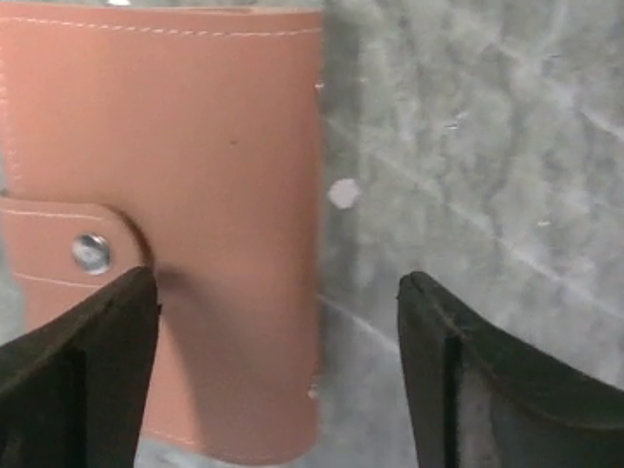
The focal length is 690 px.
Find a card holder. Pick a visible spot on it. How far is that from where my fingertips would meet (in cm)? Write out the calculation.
Where the fingertips would meet: at (289, 276), depth ≈ 14.9 cm
Card holder: at (169, 221), depth ≈ 14.6 cm
Ahead = object depth − fingertip depth = 14.6 − 14.9 = -0.3 cm
Right of the fingertips ≈ -2.5 cm
Down from the fingertips ≈ -1.2 cm
Distance = √(ahead² + right² + down²) = √((-0.3)² + (-2.5)² + (-1.2)²) = 2.8 cm
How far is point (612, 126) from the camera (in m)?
0.144
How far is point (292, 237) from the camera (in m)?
0.145
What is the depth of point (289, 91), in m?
0.134
